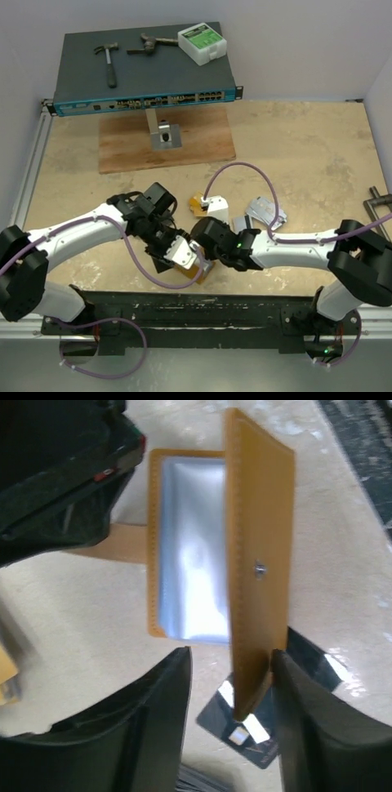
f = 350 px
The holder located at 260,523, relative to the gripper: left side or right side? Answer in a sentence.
To line up with the holder located at 260,523, the gripper must shift right.

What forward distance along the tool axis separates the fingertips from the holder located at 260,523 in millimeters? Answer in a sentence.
In the pointing direction, the distance still to close between the jaws and the holder located at 260,523 is 34 mm.

